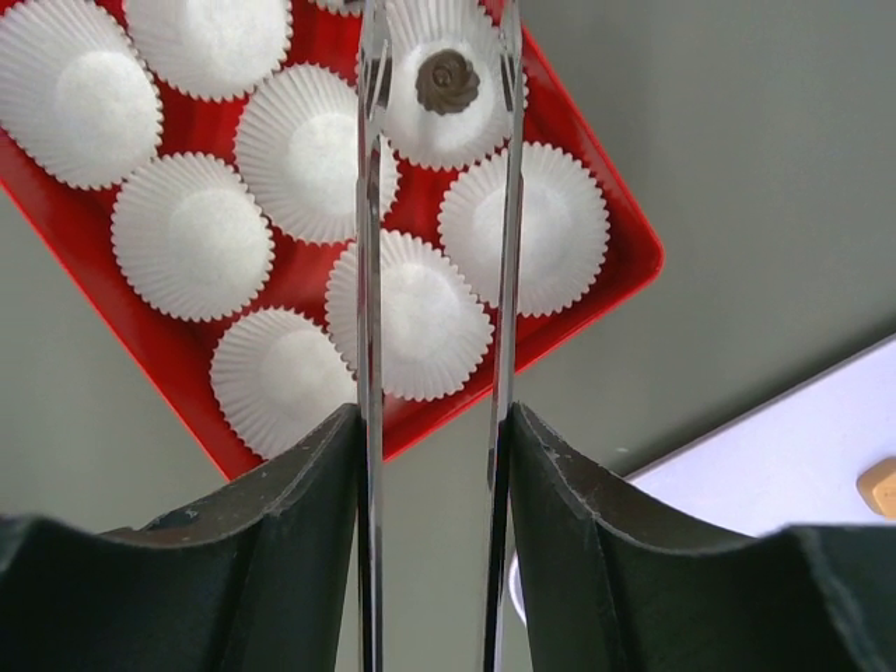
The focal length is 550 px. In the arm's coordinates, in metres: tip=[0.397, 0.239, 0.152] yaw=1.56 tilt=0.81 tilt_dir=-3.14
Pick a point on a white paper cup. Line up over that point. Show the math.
White paper cup: at (191, 234)
Spot straight below the gripper: (440, 370)
Offset right in the picture ≈ -0.115 m
Offset up in the picture ≈ 0.063 m
Picture right, in the arm's axes = (cos(yaw), sin(yaw)) = (cos(1.56), sin(1.56)) = (0.011, 1.000)
Picture up, in the arm's axes = (-sin(yaw), cos(yaw)) = (-1.000, 0.011)
Move = offset right × picture right + offset up × picture up = -0.115 × (0.011, 1.000) + 0.063 × (-1.000, 0.011) = (-0.064, -0.114) m
Goal = tip + move = (0.397, 0.239) + (-0.064, -0.114) = (0.333, 0.125) m
Distance to move = √((-0.064)² + (-0.114)²) = 0.131 m
Already lined up (within 0.02 m)? 0.131 ≥ 0.02, so no
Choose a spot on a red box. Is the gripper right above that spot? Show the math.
Red box: at (172, 349)
Spot straight below the gripper: (440, 370)
Offset right in the picture ≈ -0.119 m
Offset up in the picture ≈ 0.011 m
Picture right, in the arm's axes = (cos(yaw), sin(yaw)) = (cos(1.56), sin(1.56)) = (0.011, 1.000)
Picture up, in the arm's axes = (-sin(yaw), cos(yaw)) = (-1.000, 0.011)
Move = offset right × picture right + offset up × picture up = -0.119 × (0.011, 1.000) + 0.011 × (-1.000, 0.011) = (-0.012, -0.119) m
Goal = tip + move = (0.397, 0.239) + (-0.012, -0.119) = (0.385, 0.120) m
Distance to move = √((-0.012)² + (-0.119)²) = 0.120 m
Lined up (within 0.02 m)? 0.120 ≥ 0.02, so no
